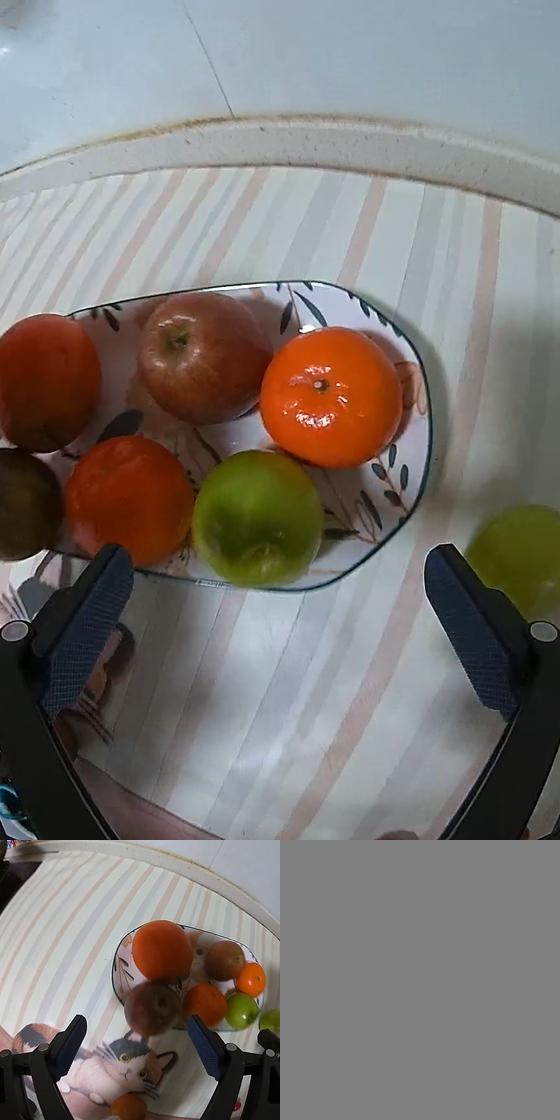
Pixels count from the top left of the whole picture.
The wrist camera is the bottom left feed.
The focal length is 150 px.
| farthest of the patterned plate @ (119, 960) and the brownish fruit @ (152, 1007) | the patterned plate |
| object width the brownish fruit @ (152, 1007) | 0.061 m |
